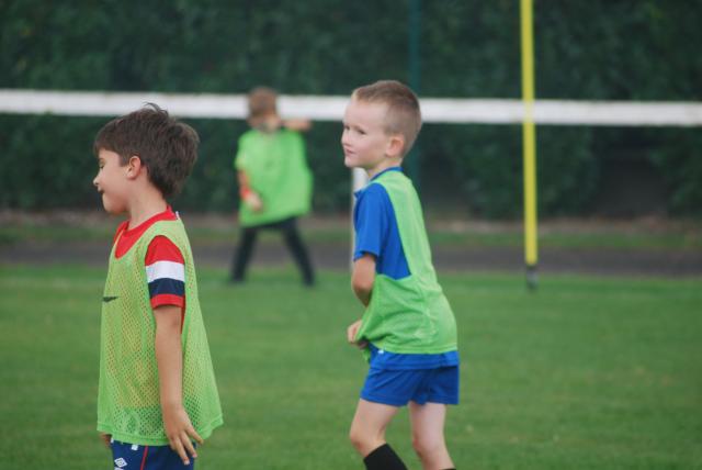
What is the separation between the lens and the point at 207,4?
96.3ft

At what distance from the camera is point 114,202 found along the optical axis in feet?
23.5

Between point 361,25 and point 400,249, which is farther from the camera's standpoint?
point 361,25

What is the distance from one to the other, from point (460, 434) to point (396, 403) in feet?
12.9

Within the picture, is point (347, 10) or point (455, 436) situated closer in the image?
point (455, 436)

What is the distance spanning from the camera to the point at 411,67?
28078mm

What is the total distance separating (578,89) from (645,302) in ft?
26.6

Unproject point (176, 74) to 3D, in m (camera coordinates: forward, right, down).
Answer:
(29.47, -2.17, -1.99)

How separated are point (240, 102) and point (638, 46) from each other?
5162 mm

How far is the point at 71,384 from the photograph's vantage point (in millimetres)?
14180

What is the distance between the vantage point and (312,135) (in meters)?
29.5

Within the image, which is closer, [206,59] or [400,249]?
[400,249]

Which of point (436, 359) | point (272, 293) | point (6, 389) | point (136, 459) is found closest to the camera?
point (136, 459)

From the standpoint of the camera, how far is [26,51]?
29344 mm

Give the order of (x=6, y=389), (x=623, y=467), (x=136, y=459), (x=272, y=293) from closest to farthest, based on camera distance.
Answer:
(x=136, y=459) → (x=623, y=467) → (x=6, y=389) → (x=272, y=293)

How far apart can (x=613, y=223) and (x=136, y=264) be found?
23257mm

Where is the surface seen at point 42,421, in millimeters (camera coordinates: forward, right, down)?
(12398, -1611, 970)

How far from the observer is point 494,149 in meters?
29.4

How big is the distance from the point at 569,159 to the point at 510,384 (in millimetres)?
14963

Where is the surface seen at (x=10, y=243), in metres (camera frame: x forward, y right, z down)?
(28.27, -4.05, 0.10)

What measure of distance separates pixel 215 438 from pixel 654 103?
1465 cm

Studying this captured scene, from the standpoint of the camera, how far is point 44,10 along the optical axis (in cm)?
2939

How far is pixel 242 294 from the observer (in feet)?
70.6
